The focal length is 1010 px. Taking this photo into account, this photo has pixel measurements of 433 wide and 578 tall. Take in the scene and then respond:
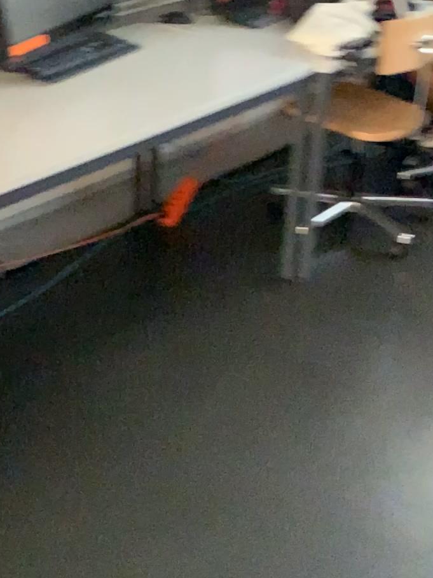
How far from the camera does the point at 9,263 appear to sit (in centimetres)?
333

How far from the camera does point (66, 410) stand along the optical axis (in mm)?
2656

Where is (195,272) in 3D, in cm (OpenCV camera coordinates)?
(-7, -5, 335)

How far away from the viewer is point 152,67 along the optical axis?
9.50 ft

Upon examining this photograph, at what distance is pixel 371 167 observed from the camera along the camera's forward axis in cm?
363

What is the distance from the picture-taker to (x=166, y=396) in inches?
108

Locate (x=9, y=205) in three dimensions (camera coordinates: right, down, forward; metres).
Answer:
(-0.45, -0.18, 2.16)

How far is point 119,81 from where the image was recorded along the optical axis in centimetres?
278

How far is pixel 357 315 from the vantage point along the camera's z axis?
125 inches

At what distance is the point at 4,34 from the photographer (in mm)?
2674

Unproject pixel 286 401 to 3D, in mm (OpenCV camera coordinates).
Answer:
(182, 294, 2759)

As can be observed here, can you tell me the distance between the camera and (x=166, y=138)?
8.35 feet
